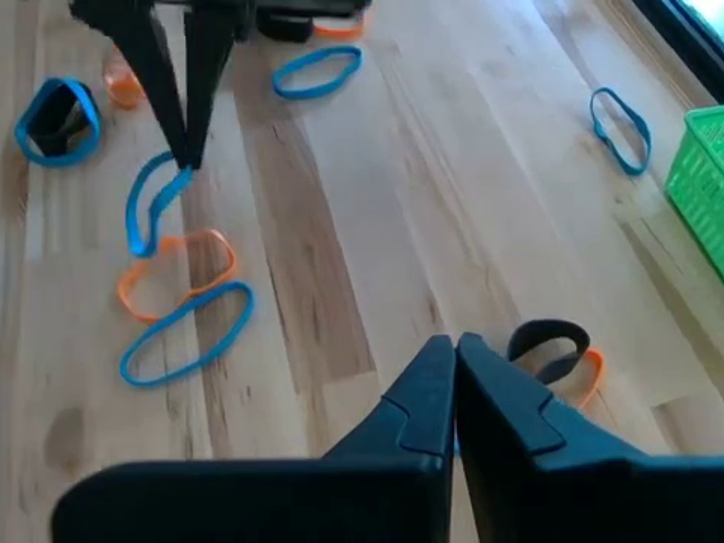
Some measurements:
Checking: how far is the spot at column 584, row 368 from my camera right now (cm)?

25.7

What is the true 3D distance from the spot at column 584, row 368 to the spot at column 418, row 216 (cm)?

13.4

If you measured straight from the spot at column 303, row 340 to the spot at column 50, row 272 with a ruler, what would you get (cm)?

15.0

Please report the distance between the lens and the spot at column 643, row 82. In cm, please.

36.9

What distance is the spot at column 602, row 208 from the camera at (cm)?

31.0

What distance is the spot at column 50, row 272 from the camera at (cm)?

29.3

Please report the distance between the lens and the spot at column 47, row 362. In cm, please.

26.7

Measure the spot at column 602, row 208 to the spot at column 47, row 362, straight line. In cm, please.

33.5

